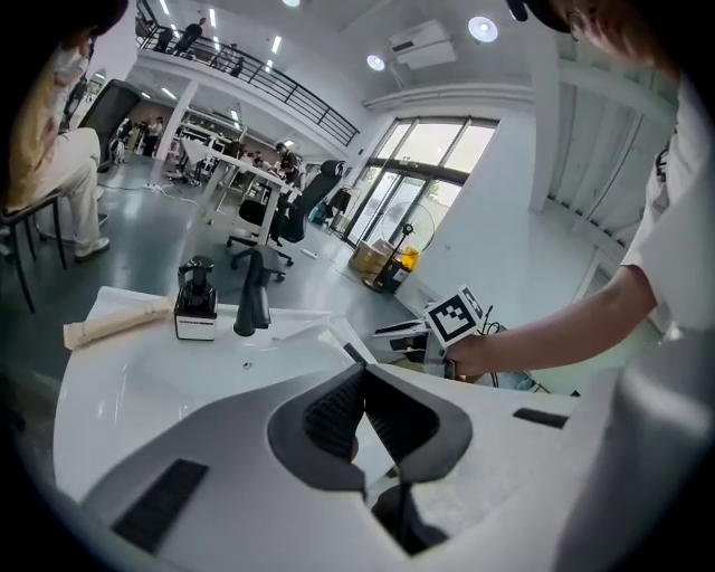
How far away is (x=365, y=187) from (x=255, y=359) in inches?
204.62

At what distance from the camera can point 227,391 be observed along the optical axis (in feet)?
0.67

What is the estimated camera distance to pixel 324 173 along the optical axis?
131.1cm

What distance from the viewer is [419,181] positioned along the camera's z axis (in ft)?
11.10

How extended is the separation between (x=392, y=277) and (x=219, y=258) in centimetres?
235.0

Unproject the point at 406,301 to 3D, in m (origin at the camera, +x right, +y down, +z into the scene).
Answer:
(0.769, 0.307, 2.728)

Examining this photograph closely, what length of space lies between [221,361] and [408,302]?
105.82 inches

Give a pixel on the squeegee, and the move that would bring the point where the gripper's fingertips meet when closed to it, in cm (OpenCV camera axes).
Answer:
(334, 332), offset (-7.7, 8.3, 33.8)

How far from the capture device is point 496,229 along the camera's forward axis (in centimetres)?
200.9

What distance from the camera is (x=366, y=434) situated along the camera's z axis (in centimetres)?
24.4

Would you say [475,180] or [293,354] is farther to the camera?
[475,180]

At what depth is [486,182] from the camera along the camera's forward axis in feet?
6.96

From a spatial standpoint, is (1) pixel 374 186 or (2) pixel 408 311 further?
(1) pixel 374 186

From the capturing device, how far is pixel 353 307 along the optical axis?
170.9cm

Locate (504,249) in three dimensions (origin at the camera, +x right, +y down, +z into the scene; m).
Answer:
(2.027, -0.462, 1.918)

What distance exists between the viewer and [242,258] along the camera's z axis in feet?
4.25

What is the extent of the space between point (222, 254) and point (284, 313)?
1.27 meters

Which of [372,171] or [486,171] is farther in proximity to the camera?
[372,171]
